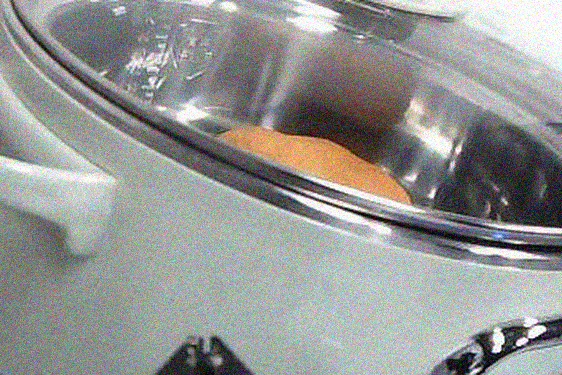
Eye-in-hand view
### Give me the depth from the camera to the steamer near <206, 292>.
Around 7.4 inches.

